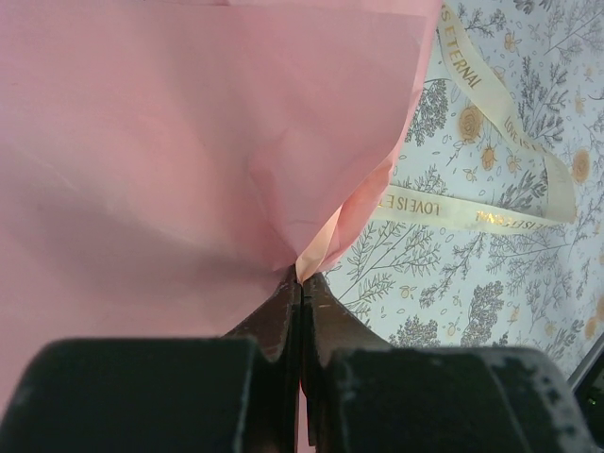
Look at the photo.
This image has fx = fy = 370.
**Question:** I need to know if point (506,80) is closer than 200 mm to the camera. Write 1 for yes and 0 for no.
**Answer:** 0

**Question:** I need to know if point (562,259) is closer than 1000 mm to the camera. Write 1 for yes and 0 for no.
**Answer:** 1

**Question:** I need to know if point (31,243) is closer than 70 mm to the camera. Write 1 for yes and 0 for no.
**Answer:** 0

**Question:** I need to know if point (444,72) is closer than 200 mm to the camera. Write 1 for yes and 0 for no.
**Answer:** 0

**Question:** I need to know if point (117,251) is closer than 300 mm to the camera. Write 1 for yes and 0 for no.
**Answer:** 1

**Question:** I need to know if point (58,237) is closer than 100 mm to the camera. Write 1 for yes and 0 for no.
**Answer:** 0

